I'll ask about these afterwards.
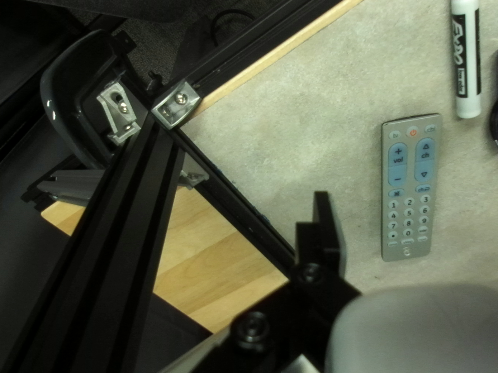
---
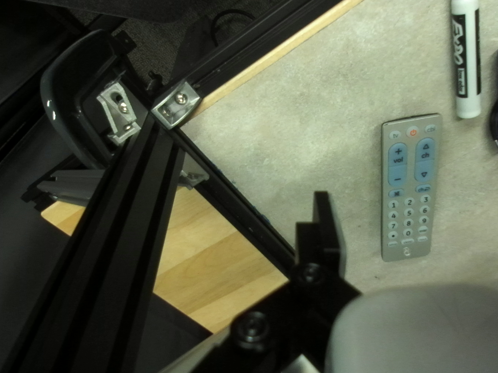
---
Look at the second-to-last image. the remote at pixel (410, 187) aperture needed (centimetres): 4.8
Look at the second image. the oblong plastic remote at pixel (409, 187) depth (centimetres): 33.5
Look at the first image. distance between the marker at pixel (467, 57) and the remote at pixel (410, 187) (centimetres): 11.2
